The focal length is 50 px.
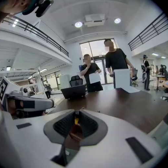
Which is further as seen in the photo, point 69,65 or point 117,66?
point 69,65

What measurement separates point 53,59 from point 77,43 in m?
2.828

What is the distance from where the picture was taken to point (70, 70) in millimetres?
4019

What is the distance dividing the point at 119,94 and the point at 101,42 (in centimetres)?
506.1

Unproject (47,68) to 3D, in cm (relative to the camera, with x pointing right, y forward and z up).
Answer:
(-315.2, 357.3, 136.7)

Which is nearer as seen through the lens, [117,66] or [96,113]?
[96,113]

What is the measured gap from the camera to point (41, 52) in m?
1.267

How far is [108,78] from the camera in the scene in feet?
13.729

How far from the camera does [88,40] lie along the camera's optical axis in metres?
3.615

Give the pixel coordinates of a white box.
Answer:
(122, 78)

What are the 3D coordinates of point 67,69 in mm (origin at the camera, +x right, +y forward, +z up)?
(-1415, 4036, 1245)

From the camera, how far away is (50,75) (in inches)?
179.21

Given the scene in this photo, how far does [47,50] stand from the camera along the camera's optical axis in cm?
149.6

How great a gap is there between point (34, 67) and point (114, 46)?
6774 millimetres

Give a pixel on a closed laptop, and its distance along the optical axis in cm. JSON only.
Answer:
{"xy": [73, 91], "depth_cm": 59.4}

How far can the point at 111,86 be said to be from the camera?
12.246 feet

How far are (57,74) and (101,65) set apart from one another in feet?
13.913

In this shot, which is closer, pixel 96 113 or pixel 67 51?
pixel 96 113

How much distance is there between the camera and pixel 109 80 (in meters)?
4.209
